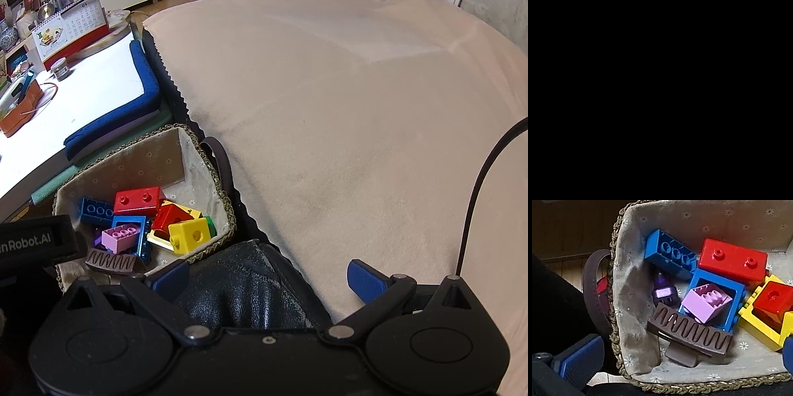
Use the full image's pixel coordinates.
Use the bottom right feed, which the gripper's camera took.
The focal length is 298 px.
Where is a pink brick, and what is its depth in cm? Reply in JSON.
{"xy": [706, 302], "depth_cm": 27.3}
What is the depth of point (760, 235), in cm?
33.8
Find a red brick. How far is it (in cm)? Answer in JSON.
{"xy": [732, 259], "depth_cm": 31.4}
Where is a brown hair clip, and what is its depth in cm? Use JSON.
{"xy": [690, 334], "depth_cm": 27.3}
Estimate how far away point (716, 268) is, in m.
0.310
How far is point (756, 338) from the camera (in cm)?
31.4
